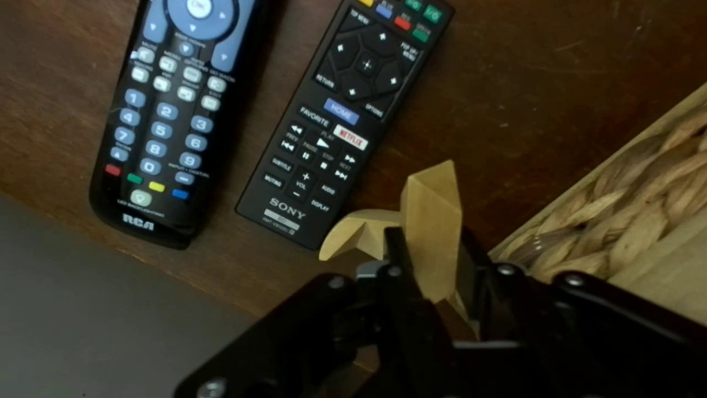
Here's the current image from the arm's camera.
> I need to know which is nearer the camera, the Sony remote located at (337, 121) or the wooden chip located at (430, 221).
The wooden chip, it seems.
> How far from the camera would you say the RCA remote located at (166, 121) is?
17.2 cm.
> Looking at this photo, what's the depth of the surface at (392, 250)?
The camera is 14.6 cm from the surface at (392, 250).
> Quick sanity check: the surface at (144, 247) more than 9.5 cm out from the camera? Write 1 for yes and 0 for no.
1
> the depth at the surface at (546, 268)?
Depth: 18.0 cm.
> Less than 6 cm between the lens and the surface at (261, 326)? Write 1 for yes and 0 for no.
0
